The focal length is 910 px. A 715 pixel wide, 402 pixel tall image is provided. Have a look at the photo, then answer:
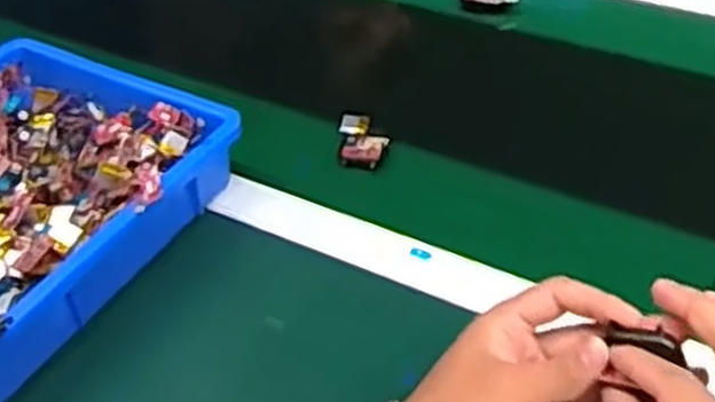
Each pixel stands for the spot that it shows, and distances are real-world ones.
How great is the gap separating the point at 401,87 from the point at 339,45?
5.52 inches

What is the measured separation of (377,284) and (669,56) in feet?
1.497

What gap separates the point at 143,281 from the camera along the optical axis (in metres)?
0.622

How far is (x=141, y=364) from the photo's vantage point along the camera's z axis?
0.595 m

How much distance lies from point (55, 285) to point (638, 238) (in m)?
0.411

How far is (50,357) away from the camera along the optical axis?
22.85 inches

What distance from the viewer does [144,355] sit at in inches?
23.52

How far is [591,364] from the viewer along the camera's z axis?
0.448 m

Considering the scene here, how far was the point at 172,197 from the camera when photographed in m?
0.621

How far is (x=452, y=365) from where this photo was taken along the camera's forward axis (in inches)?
17.97

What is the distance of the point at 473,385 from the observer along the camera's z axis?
444 mm

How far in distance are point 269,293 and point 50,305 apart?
0.145m

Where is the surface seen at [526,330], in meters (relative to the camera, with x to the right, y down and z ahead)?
(0.084, 0.064, 0.466)

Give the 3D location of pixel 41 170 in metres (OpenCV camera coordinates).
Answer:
(-0.225, -0.022, 0.640)

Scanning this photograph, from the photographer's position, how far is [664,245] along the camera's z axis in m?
0.674

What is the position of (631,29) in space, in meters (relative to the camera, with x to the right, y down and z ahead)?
(0.267, -0.168, 0.898)
